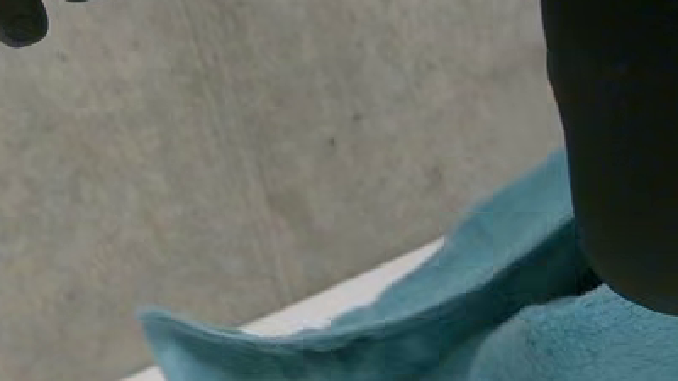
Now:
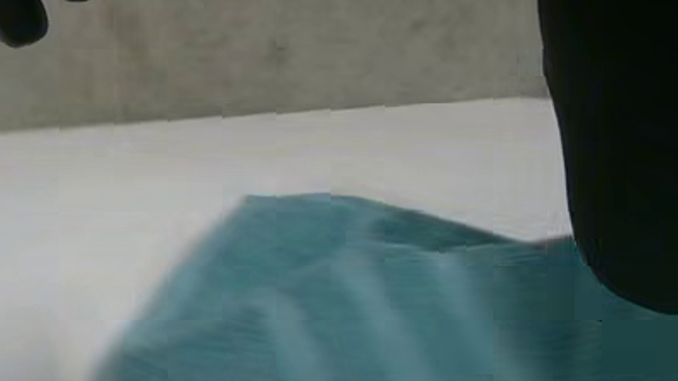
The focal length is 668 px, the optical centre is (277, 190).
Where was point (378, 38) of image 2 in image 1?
[528, 125]
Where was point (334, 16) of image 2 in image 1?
[478, 121]
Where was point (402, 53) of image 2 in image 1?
[556, 130]
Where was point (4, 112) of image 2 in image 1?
[203, 320]
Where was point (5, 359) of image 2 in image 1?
out of view
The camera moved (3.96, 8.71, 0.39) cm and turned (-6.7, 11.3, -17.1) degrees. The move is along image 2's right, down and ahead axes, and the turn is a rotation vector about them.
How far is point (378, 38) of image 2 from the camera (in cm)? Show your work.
In image 1: (528, 125)
Lens distortion: small
With the camera's turn undone = (528, 125) rotated by (6.7, -11.3, 17.1) degrees = (409, 107)
Parallax in y = 107 − 38 = 69 px
Pixels from centre = 107 − 190 = -83 px
Depth = (focal length × move down − pixels from centre × move ahead) ÷ parallax = (668 × 8.71 − (-83) × 0.39) ÷ 69 = (5818.28 − (-32.37)) ÷ 69 = 5850.65 ÷ 69 = 84.8 cm
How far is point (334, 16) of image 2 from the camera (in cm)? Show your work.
In image 1: (478, 121)
Lens distortion: small
With the camera's turn undone = (478, 121) rotated by (6.7, -11.3, 17.1) degrees = (367, 88)
Parallax in y = 88 − 16 = 72 px
Pixels from centre = 88 − 190 = -102 px
Depth = (focal length × move down − pixels from centre × move ahead) ÷ parallax = (668 × 8.71 − (-102) × 0.39) ÷ 72 = (5818.28 − (-39.78)) ÷ 72 = 5858.06 ÷ 72 = 81.4 cm
